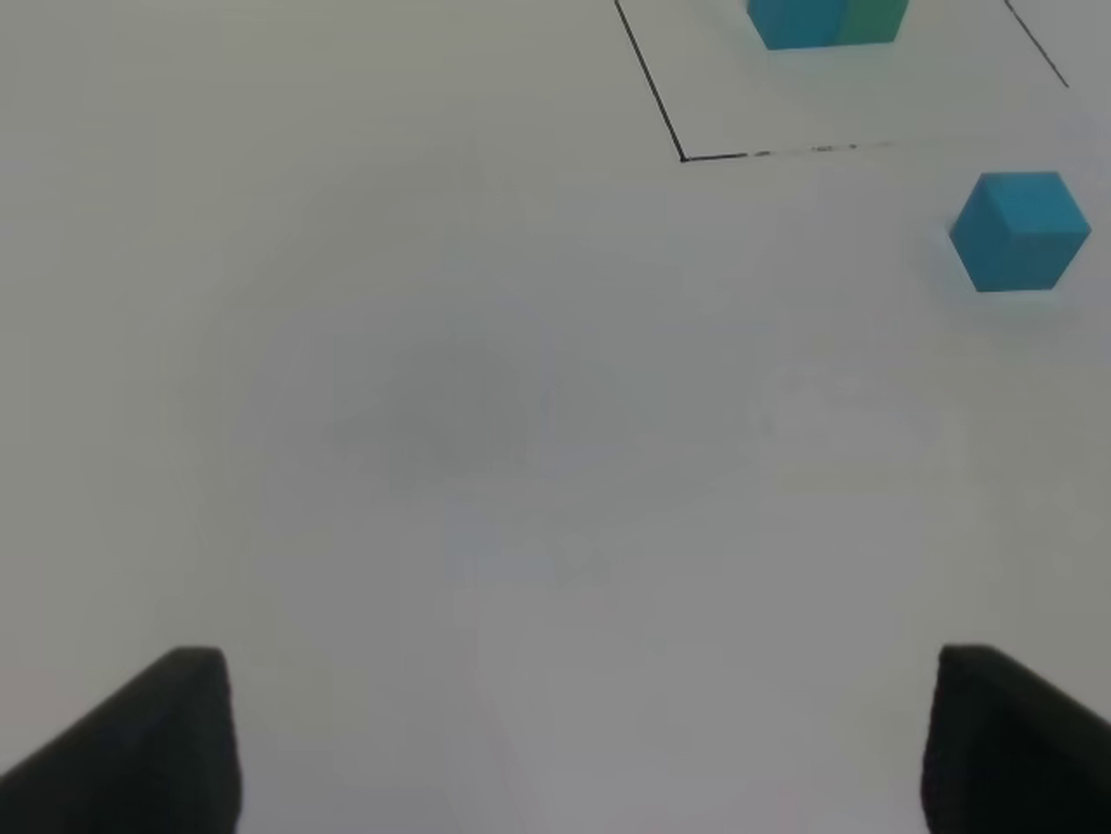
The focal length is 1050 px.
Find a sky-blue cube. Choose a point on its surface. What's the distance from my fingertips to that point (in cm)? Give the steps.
Where the fingertips would meet: pixel (593, 680), depth ~ 12.4 cm
Sky-blue cube: pixel (1019, 230), depth ~ 47.8 cm
Ahead = object depth - fingertip depth = 47.8 - 12.4 = 35.4 cm
Right of the fingertips ~ 20.1 cm
Down from the fingertips ~ -11.7 cm
Straight-line distance = sqrt(ahead**2 + right**2 + down**2) = sqrt(35.4**2 + 20.1**2 + (-11.7)**2) = 42.4 cm
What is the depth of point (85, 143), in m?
0.511
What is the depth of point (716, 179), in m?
0.537
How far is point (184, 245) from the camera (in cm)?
47.5
